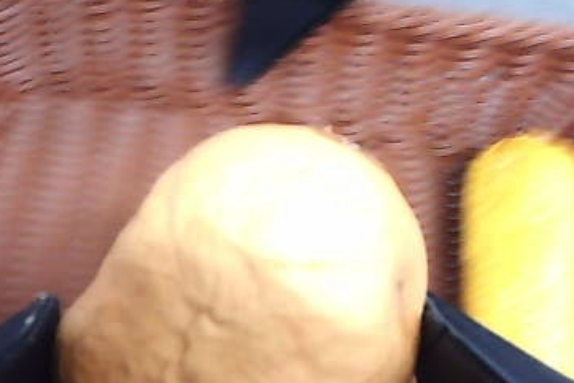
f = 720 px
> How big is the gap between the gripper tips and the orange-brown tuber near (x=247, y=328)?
2.4 centimetres.
